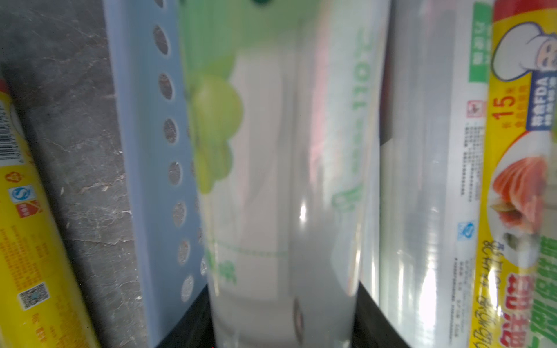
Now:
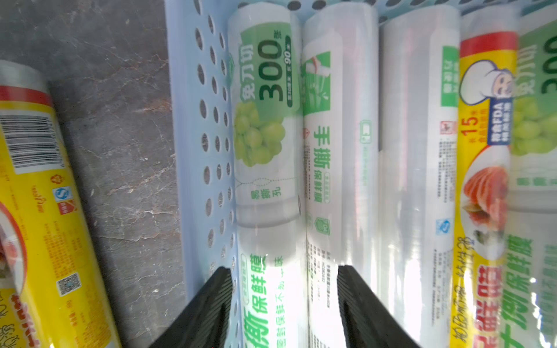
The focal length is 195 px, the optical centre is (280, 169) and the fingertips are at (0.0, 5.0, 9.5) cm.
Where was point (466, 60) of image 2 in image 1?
[503, 23]
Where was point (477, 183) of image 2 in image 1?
[510, 178]
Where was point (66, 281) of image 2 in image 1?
[30, 293]
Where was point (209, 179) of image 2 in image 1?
[179, 179]
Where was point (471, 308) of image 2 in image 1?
[496, 322]
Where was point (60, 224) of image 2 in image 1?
[19, 228]
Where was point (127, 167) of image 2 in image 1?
[99, 162]
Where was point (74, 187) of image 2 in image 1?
[38, 186]
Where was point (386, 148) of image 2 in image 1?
[396, 135]
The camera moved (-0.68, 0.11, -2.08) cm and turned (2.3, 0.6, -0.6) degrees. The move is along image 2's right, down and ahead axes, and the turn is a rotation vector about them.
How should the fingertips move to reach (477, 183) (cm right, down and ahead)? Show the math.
In image 1: (510, 178)
Lens distortion: small
Corrected for the turn = (510, 178) rotated by (-2.3, -0.6, 0.6) degrees = (506, 188)
Parallax in x = 506 − 477 = 29 px
Pixels from centre = 506 − 280 = 226 px
Depth = (focal length × move right − pixels from centre × move ahead) / parallax = (195 × (-0.68) − 226 × (-2.08)) / 29 = (-132.6 − (-470.08)) / 29 = 337.48 / 29 = 11.6 cm
Right of the camera = (x − centre x) × depth / focal length = (477 − 280) × 11.6 / 195 = 11.7 cm
Down from the camera = (y − centre y) × depth / focal length = (183 − 169) × 11.6 / 195 = 0.8 cm
Offset = (right, down, depth) − fingertips = (11.7, 0.8, 11.6) − (0.0, 5.0, 9.5) = (11.7, -4.2, 2.1) cm
Is that point where the fingertips would close? no
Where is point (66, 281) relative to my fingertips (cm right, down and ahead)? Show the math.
In image 1: (30, 293)
Lens distortion: small
Corrected for the turn = (30, 293) rotated by (-2.3, -0.6, 0.6) degrees = (16, 303)
Parallax in x = 16 − 66 = -50 px
Pixels from centre = 16 − 280 = -264 px
Depth = (focal length × move right − pixels from centre × move ahead) / parallax = (195 × (-0.68) − (-264) × (-2.08)) / (-50) = (-132.6 − 549.12) / (-50) = -681.72 / (-50) = 13.6 cm
Right of the camera ≈ -15.0 cm
Down from the camera ≈ 7.3 cm
Offset = (right, down, depth) − fingertips = (-15.0, 7.3, 13.6) − (0.0, 5.0, 9.5) = (-15.0, 2.3, 4.1) cm
Is that point where the fingertips would close? no
